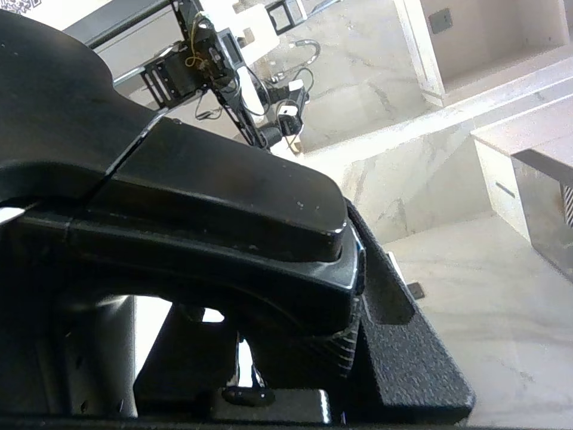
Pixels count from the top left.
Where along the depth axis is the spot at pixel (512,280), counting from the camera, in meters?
about 1.19 meters

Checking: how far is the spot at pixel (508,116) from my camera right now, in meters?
about 1.51 meters

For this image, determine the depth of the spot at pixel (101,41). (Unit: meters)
about 1.39 meters

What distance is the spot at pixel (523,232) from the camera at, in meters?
about 1.35 meters

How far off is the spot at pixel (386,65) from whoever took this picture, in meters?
about 1.87 meters

